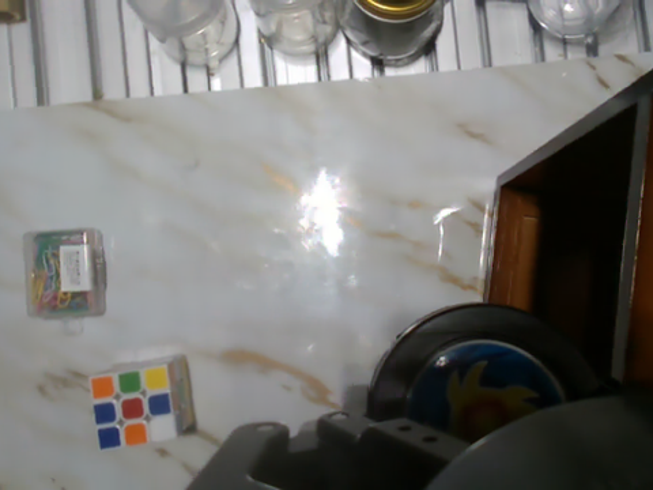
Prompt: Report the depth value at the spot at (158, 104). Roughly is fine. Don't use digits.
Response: five hundred thirteen millimetres

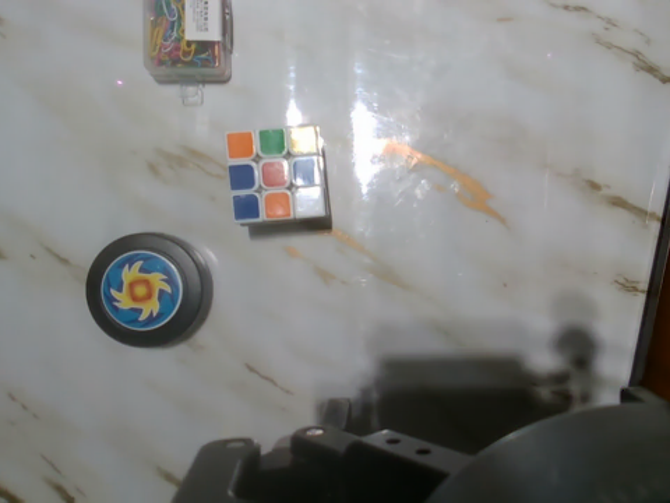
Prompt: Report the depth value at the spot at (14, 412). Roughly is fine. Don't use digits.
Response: four hundred forty-five millimetres

